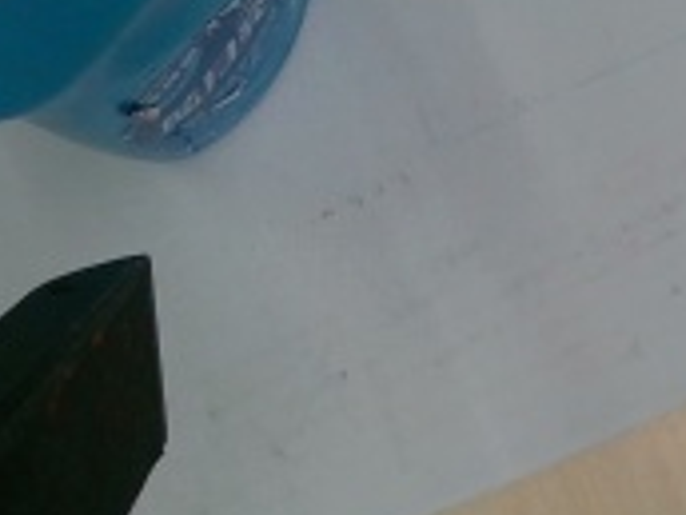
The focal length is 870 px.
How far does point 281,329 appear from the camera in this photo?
316mm

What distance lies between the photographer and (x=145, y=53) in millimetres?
181

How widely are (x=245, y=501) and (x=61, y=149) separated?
14.1cm

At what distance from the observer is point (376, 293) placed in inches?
12.32

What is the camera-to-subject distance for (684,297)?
308mm

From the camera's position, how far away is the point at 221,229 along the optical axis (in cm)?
31.4

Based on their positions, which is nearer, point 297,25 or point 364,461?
point 297,25

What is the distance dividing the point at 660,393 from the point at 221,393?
0.160 meters

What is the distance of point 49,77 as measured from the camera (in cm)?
15.6

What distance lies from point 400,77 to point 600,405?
139 mm

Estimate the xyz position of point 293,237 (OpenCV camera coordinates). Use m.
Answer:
(-0.017, -0.007, 0.313)

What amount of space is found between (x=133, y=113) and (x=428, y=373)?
0.155 m

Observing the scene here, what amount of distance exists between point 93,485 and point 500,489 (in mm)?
256

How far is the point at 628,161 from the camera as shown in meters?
0.305

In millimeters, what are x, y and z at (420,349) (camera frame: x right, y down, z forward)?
(29, 33, 314)

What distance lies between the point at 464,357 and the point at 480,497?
2.17 inches

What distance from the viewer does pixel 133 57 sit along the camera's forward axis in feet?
0.580

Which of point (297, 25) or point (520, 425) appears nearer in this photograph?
point (297, 25)

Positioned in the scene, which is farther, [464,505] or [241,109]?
[464,505]

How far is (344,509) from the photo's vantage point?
0.320 meters

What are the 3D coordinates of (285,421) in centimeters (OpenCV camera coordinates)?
(-2.0, 5.9, 31.8)
